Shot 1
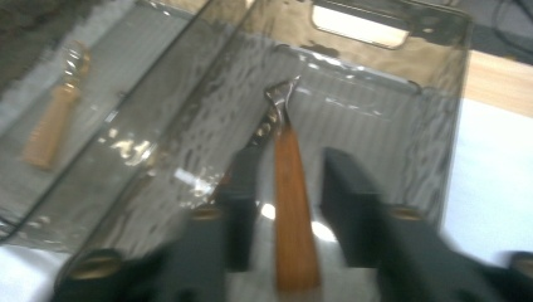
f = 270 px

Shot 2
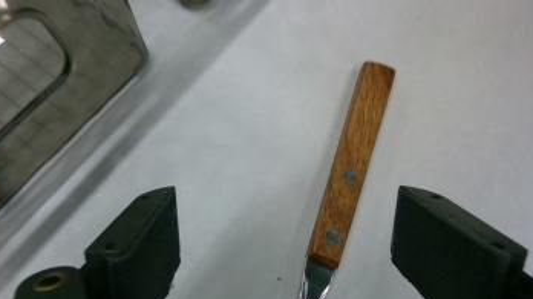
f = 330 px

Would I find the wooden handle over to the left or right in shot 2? right
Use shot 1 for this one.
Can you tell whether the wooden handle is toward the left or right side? left
